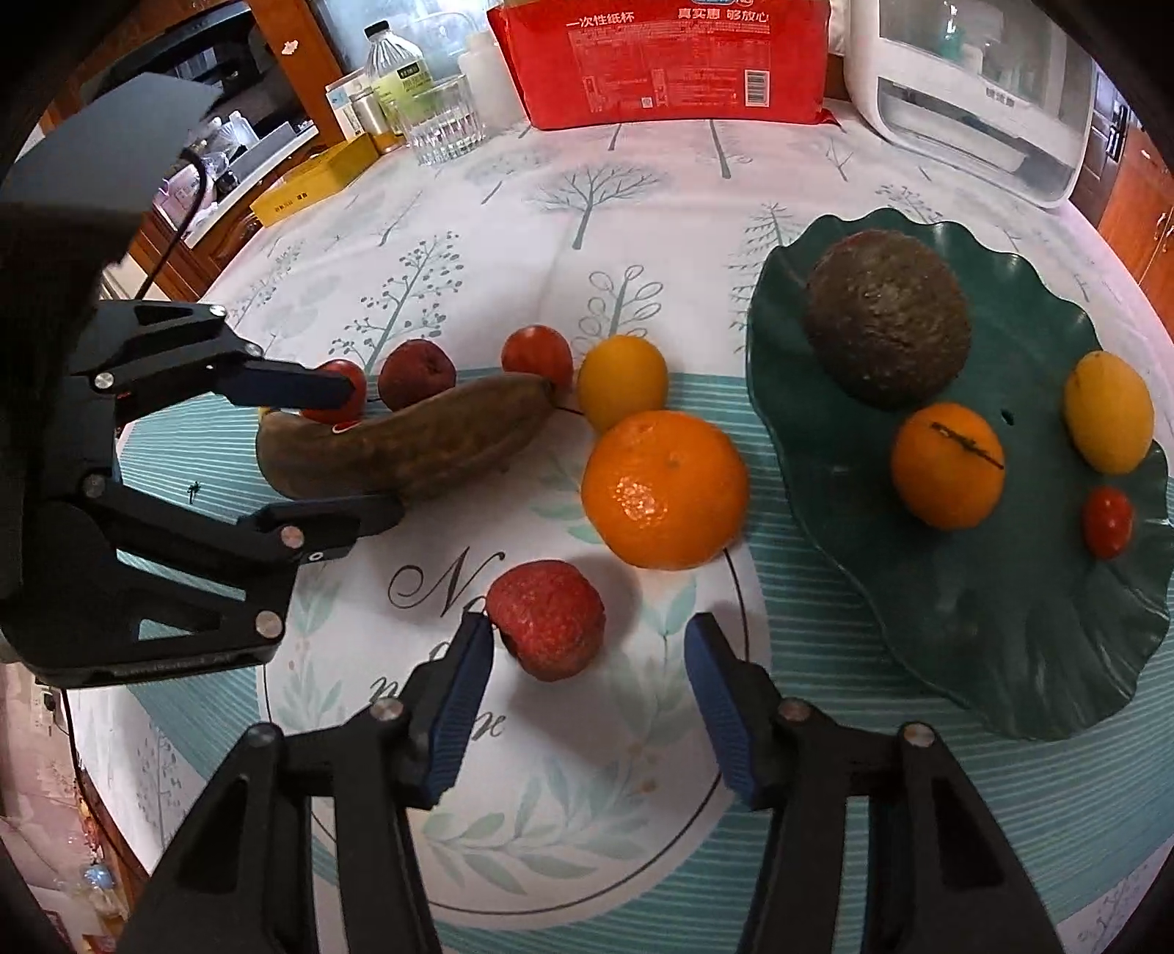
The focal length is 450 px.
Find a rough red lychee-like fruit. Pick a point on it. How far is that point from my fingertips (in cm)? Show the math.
Where the fingertips would meet: pixel (592, 628), depth ≈ 12.9 cm
Rough red lychee-like fruit: pixel (547, 621), depth ≈ 10.7 cm
Ahead = object depth − fingertip depth = 10.7 − 12.9 = -2.2 cm
Right of the fingertips ≈ -1.1 cm
Down from the fingertips ≈ -0.8 cm
Total distance = √(ahead² + right² + down²) = √((-2.2)² + (-1.1)² + (-0.8)²) = 2.6 cm
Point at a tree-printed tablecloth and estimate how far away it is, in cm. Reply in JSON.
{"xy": [441, 243], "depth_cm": 24.7}
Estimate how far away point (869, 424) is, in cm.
13.2
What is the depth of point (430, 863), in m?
0.108
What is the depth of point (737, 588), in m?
0.129
